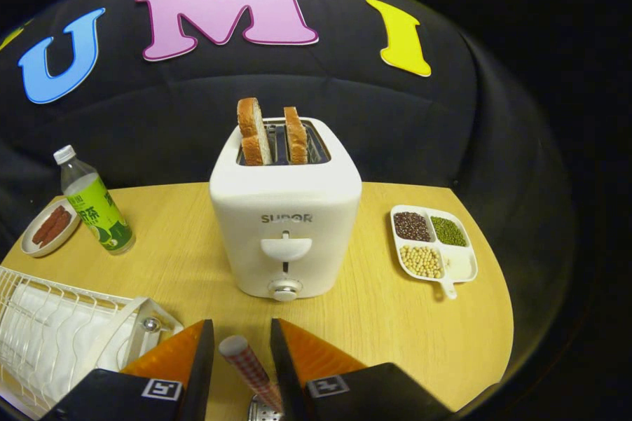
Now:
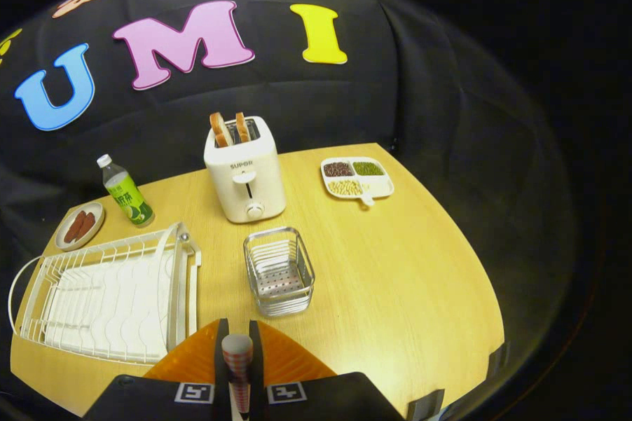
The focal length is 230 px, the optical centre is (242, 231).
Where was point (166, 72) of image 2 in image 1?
[191, 41]
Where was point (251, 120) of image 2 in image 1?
[309, 123]
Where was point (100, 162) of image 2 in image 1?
[58, 156]
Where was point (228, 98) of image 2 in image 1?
[271, 87]
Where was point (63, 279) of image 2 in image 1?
[16, 293]
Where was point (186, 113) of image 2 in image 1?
[208, 98]
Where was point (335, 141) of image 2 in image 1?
[397, 174]
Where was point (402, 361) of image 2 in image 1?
out of view
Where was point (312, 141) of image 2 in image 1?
[371, 169]
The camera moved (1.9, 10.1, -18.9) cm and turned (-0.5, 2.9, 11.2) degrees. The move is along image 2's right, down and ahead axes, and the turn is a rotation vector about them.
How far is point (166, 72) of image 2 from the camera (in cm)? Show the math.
Match in image 1: (191, 41)
Lens distortion: too large to triangulate
Estimated depth ≈ 46.4 cm
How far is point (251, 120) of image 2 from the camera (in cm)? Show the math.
Match in image 1: (309, 123)
Lens distortion: too large to triangulate
Estimated depth ≈ 46.4 cm
